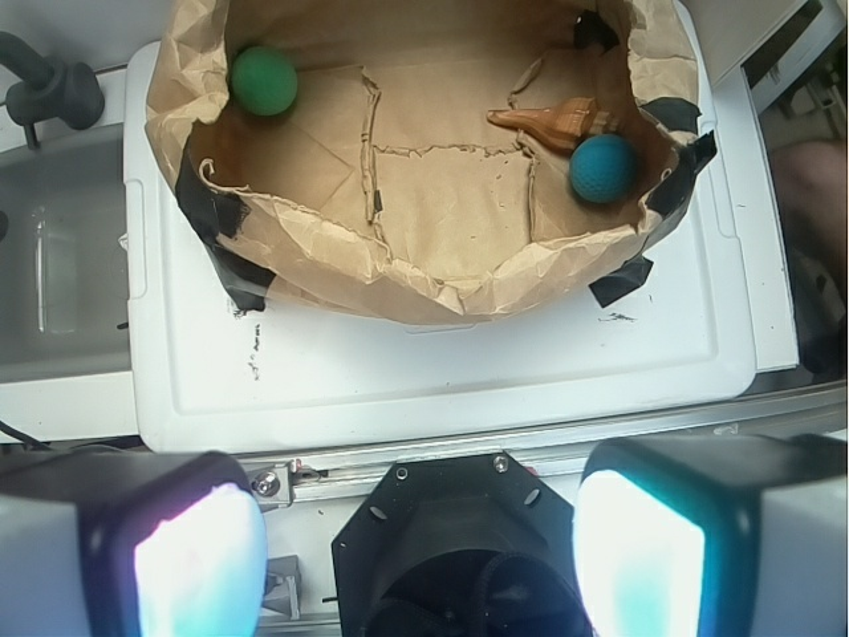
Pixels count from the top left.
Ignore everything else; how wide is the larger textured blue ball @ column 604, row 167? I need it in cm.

3.8

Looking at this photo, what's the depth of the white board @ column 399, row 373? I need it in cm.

27.8

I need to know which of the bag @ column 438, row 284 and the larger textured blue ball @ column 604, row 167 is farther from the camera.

larger textured blue ball

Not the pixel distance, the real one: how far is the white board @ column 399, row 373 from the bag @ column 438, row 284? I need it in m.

0.133

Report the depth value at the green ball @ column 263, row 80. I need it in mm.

261

